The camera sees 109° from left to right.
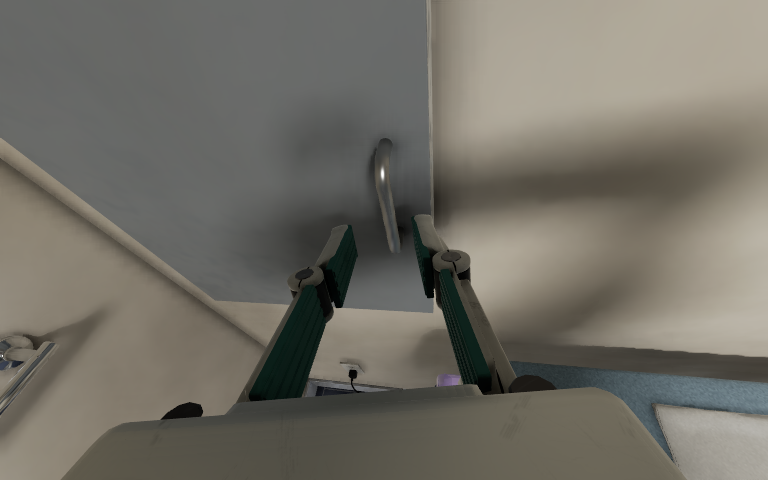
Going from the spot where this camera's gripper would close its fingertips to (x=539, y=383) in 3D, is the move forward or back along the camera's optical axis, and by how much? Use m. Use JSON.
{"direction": "back", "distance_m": 0.120}

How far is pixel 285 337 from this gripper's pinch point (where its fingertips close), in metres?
0.089

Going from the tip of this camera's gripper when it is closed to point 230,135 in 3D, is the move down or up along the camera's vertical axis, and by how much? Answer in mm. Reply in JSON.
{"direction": "up", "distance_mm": 82}

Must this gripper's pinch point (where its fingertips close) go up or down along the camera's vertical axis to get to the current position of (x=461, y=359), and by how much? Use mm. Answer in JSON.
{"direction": "down", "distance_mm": 34}

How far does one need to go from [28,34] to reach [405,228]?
27.5 cm

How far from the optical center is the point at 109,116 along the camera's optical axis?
0.204 metres

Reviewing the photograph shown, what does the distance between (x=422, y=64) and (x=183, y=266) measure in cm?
39.6

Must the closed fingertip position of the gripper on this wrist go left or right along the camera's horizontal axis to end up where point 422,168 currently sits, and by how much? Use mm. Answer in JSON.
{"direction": "right", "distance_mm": 29}

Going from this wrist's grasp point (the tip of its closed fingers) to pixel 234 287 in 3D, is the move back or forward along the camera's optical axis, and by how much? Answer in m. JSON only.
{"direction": "forward", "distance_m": 0.239}

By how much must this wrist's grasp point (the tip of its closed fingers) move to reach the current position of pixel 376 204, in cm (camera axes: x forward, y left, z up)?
(6.7, 0.6, 3.6)

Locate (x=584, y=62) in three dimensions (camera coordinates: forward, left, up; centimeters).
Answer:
(21.9, -15.9, 14.1)

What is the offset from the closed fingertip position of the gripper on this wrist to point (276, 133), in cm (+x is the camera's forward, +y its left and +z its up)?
(2.5, 7.6, 8.1)

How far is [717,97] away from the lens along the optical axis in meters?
0.226

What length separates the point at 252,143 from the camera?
0.206 m

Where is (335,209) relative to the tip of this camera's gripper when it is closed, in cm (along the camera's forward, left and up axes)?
(7.8, 4.3, 3.3)

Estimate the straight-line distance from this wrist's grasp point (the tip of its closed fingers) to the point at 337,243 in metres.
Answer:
0.030

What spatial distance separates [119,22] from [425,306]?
1.216ft

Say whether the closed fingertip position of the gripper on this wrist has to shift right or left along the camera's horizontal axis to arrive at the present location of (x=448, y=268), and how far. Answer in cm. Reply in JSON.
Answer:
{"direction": "right", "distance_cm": 2.8}

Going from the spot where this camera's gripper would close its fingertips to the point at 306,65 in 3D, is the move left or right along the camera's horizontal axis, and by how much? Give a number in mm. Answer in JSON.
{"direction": "left", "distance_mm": 44}

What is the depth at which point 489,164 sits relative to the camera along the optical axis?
30.1 centimetres
